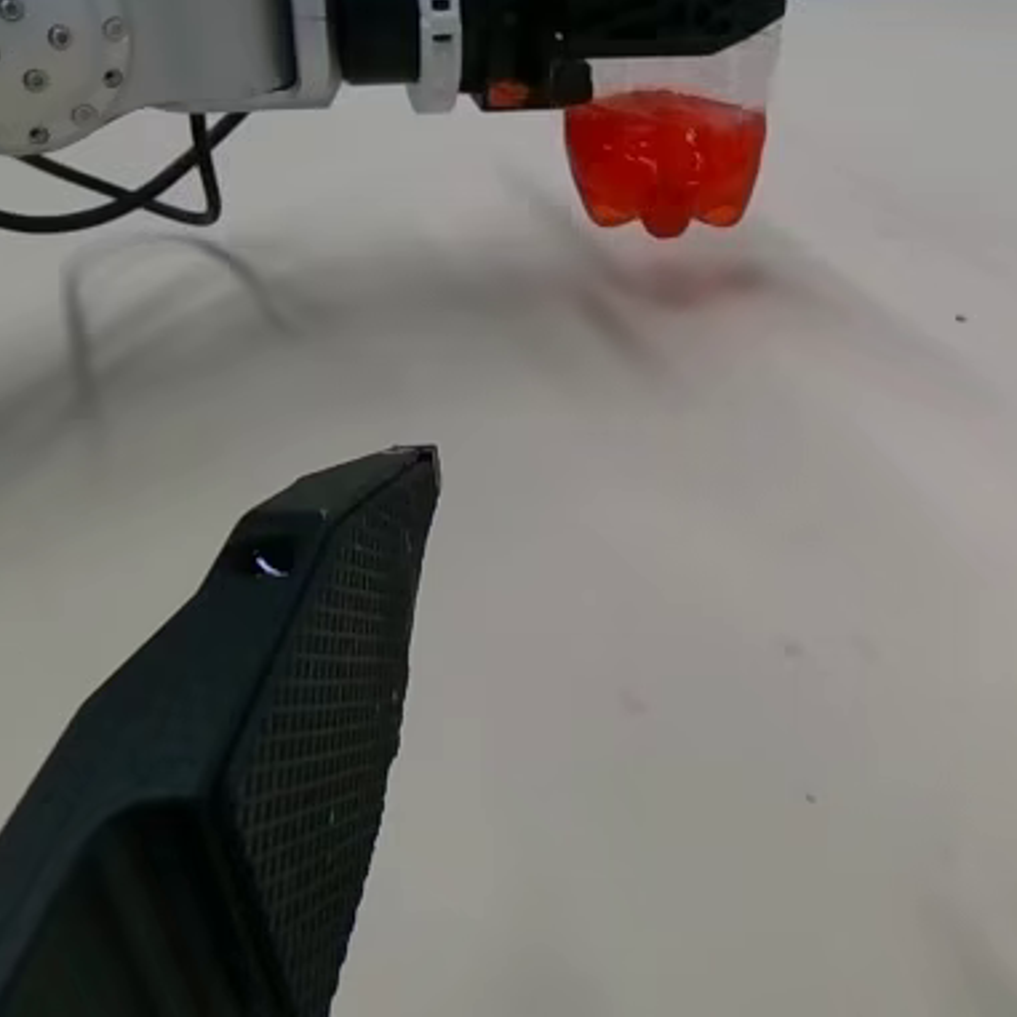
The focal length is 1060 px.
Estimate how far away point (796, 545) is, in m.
0.264
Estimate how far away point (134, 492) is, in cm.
27.3
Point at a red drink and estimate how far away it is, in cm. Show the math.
Position in the image: (665, 161)
Edges: (572, 164), (759, 164)
Apparent size = 759 - 572 = 187 px
True size ~ 6.3 cm
Depth = focal length * true size / apparent size = 1060 * 6.3 / 187 = 35.7 cm
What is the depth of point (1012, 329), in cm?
35.5
